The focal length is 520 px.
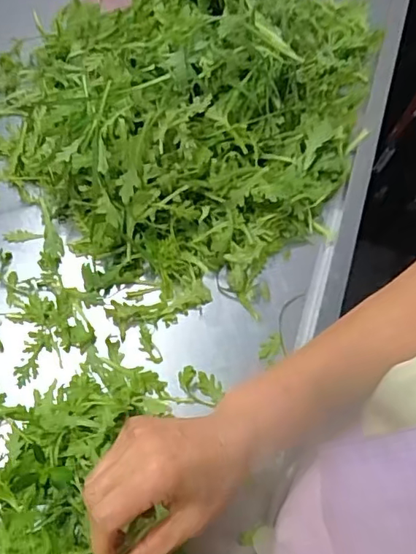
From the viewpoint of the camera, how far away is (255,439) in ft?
1.075

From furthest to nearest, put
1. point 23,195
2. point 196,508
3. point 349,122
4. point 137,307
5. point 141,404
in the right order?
point 349,122
point 23,195
point 137,307
point 141,404
point 196,508

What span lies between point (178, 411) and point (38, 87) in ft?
1.381

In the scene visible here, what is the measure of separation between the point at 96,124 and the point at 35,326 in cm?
20.6

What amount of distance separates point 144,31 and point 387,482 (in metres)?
0.543

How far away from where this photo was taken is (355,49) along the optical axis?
0.704 meters

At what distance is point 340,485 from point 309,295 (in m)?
0.291

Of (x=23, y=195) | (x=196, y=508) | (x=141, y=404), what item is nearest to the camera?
(x=196, y=508)

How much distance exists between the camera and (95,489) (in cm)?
29.5

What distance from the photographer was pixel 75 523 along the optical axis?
14.77 inches

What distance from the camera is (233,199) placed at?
1.795 feet

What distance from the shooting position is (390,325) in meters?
0.367

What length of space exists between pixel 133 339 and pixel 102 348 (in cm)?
3.1

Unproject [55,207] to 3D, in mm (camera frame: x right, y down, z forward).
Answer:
(-166, -71, 555)

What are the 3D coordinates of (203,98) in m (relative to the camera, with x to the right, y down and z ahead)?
(-0.012, -0.176, 0.576)

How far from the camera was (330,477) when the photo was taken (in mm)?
251

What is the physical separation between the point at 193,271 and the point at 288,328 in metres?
0.106

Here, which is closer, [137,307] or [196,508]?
[196,508]

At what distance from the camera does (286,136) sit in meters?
0.595

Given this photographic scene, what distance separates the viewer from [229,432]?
332mm

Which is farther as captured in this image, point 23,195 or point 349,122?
point 349,122

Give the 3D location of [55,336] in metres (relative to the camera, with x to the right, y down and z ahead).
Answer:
(-0.147, 0.058, 0.476)
